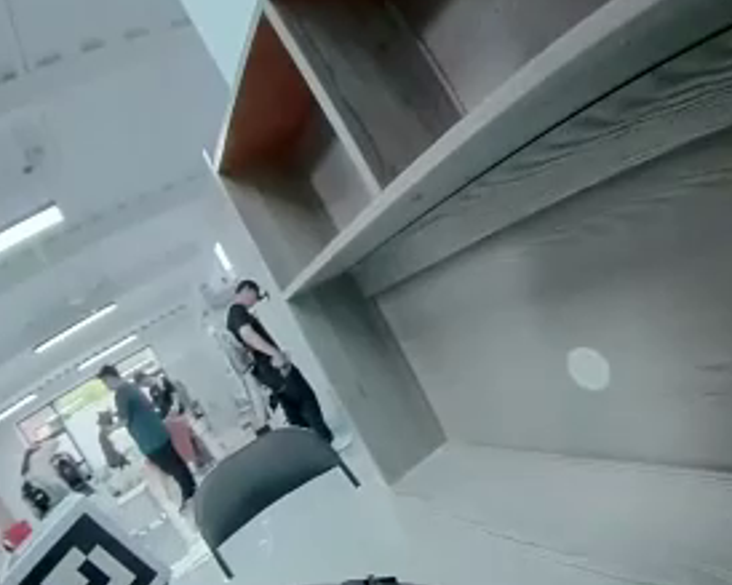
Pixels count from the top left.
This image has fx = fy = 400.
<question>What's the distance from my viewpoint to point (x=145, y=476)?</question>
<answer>The depth is 340.0 centimetres.</answer>
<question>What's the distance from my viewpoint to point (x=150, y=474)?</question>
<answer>The depth is 339.0 centimetres.</answer>
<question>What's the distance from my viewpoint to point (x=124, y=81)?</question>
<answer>The depth is 217.2 centimetres.</answer>
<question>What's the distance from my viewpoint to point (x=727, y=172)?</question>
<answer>The depth is 21.7 centimetres.</answer>
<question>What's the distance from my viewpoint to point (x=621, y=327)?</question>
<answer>The depth is 32.7 centimetres.</answer>
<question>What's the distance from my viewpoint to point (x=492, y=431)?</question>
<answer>The depth is 53.4 centimetres.</answer>
